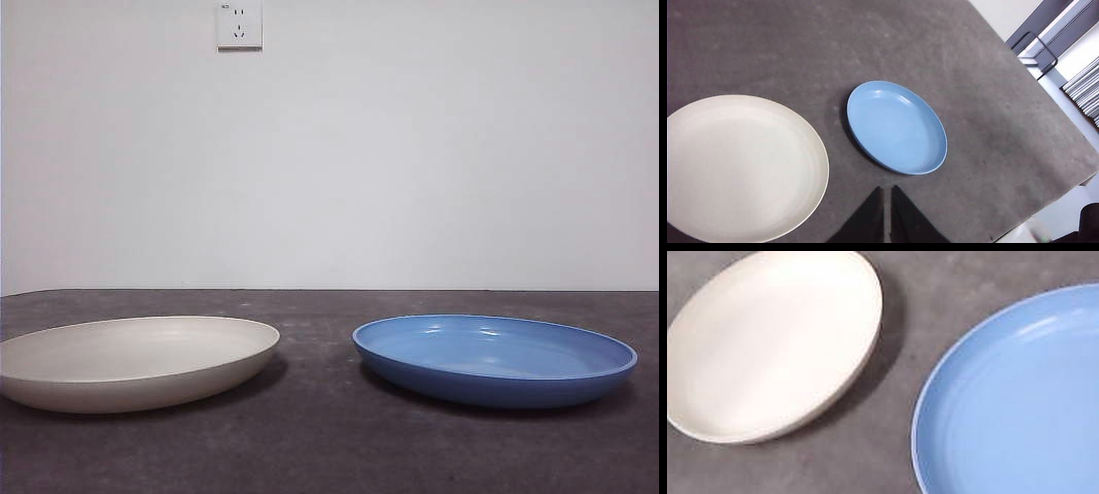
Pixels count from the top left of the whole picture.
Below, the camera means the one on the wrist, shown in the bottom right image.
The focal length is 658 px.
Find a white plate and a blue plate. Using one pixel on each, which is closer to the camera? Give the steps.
White plate: pixel (771, 340), depth ~ 54.2 cm
Blue plate: pixel (1098, 431), depth ~ 38.5 cm
Compare the depths: 38.5 < 54.2
Answer: blue plate
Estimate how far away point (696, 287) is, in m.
0.630
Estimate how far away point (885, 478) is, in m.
0.432
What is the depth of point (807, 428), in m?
0.483
